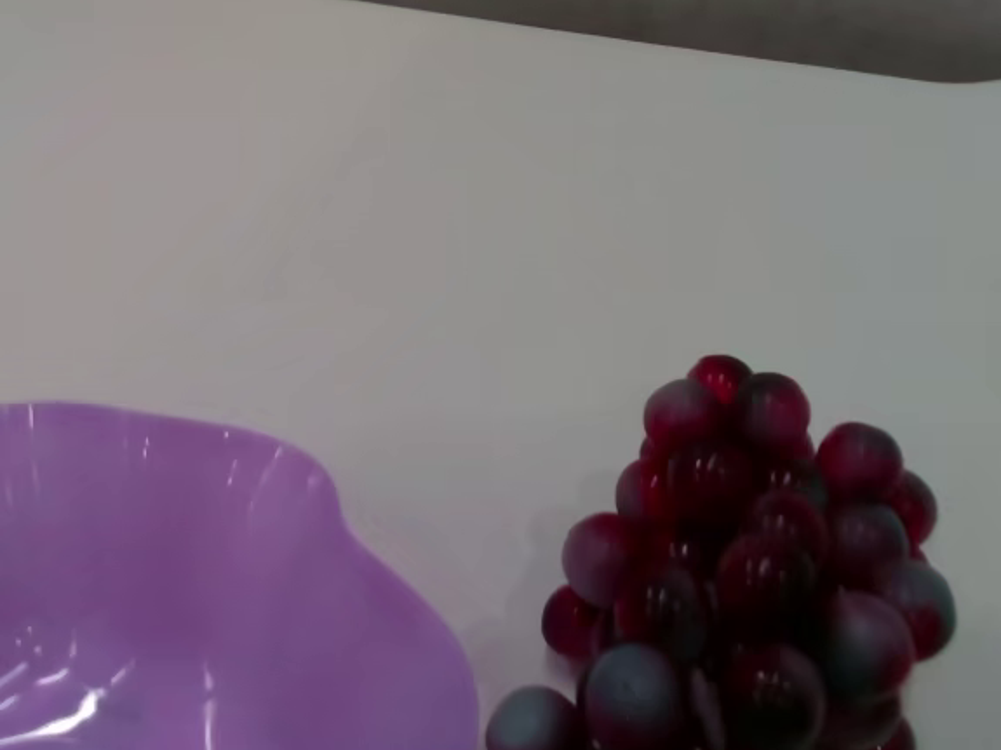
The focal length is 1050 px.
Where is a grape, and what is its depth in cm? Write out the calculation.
Pixel: (535, 736)
Endpoints: (486, 736), (582, 736)
Size in pixels = 582 - 486 = 96 px
Physical size ≈ 1.9 cm
Depth = focal length × physical size / size in pixels = 1050 × 1.9 / 96 = 20.8 cm
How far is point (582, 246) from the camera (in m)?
0.40
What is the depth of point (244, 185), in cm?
43.8
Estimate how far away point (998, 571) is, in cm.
27.7
